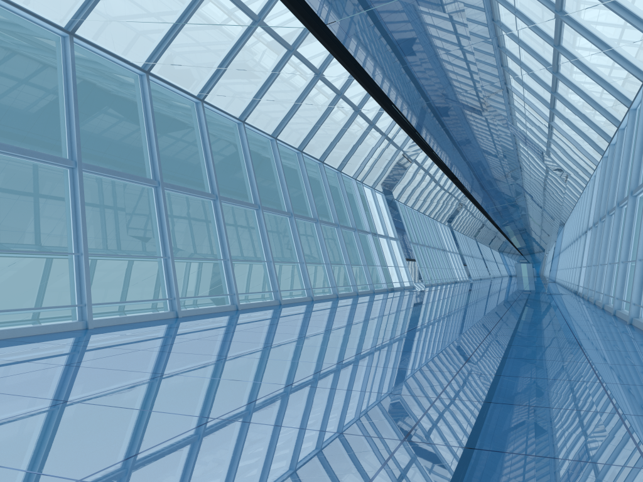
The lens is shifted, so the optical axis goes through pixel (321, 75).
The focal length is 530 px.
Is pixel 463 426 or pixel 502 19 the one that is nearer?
pixel 463 426

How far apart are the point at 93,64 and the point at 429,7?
5081 cm

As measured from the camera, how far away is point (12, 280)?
45.4 meters

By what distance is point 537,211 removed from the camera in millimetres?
30836

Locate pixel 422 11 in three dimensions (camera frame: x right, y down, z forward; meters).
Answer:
(1.25, -0.79, 6.60)

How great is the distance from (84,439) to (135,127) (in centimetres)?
4734

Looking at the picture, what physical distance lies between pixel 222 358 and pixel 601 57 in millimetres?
7831

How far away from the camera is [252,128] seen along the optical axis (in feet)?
48.3

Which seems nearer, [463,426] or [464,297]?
[463,426]

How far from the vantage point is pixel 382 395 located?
3390 mm

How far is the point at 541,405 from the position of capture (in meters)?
3.17

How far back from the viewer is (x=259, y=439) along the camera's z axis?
2480 mm

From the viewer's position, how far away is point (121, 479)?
1.99 m

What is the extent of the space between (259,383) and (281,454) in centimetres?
153

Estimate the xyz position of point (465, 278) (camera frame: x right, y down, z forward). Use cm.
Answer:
(1031, 1458, 3805)

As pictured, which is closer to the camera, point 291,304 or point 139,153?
point 291,304

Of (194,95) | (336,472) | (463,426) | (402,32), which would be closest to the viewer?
(336,472)

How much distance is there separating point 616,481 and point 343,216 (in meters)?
36.0

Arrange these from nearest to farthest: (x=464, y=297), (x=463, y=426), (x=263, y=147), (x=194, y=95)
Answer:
(x=463, y=426), (x=194, y=95), (x=464, y=297), (x=263, y=147)

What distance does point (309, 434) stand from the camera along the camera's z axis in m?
2.56

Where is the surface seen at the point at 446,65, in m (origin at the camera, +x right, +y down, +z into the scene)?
(1.96, -0.15, 8.34)

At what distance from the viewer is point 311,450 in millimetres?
2329

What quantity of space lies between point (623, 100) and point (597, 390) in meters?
9.97
